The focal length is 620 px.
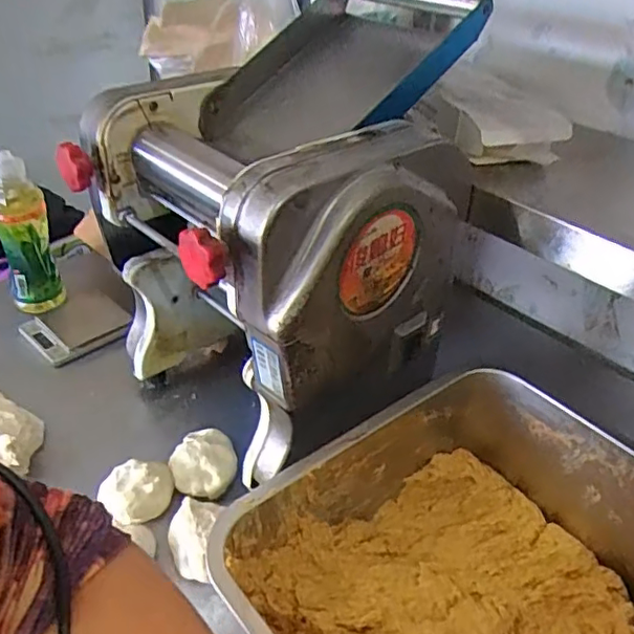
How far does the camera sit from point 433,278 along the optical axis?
0.638 meters

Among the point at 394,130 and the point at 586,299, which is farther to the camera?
the point at 586,299

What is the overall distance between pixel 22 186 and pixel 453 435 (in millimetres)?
606

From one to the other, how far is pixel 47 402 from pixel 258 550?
398mm

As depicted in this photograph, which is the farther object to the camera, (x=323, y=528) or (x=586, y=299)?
(x=586, y=299)

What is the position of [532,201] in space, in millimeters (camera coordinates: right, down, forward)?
(214, -114, 610)

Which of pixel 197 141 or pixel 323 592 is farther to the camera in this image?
pixel 197 141

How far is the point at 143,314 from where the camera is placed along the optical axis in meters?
0.712

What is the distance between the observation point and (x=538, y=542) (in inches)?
23.35

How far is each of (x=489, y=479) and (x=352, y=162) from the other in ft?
1.164

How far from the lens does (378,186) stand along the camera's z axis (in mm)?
476

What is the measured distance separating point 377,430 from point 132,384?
0.355 meters

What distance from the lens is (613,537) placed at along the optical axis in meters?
0.576

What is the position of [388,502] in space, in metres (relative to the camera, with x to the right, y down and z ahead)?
(0.070, 0.181, 0.609)

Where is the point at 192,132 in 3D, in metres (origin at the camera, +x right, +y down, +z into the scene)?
(-0.120, -0.178, 0.589)

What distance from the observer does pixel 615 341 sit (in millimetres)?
867

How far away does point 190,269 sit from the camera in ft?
1.488

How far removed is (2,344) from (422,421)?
572mm

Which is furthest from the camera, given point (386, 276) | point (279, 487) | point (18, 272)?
point (18, 272)

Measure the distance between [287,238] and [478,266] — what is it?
0.595m

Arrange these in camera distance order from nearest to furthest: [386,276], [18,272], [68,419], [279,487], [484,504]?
[279,487] → [386,276] → [484,504] → [68,419] → [18,272]

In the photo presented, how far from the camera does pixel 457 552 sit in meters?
0.579

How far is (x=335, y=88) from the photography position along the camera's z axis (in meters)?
0.684
